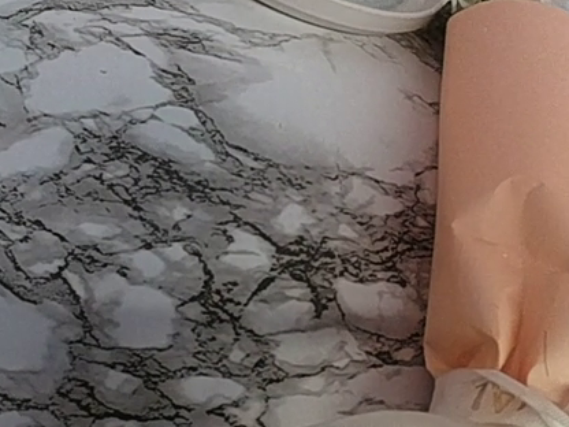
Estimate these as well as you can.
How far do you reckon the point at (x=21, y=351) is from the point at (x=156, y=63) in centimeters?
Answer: approx. 12.7 cm
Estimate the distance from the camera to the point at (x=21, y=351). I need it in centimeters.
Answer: approx. 12.0 cm
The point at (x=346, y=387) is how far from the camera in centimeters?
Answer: approx. 15.5 cm
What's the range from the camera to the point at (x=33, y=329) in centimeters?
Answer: approx. 12.5 cm
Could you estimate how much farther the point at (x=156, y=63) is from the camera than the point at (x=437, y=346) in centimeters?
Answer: approx. 3.8 cm
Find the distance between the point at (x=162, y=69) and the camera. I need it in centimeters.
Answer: approx. 18.7 cm
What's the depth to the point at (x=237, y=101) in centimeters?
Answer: approx. 19.3 cm
